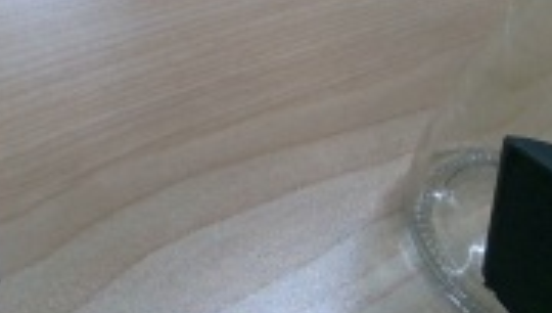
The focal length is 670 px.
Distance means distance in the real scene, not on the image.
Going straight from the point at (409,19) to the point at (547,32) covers 106mm.
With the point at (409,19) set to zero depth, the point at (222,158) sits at -52mm.
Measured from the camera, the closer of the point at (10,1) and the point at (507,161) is the point at (507,161).
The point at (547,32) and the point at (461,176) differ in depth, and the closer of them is the point at (547,32).
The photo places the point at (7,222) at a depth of 147mm.
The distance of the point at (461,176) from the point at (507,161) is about 42mm.
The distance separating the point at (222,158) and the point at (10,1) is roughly 87mm.
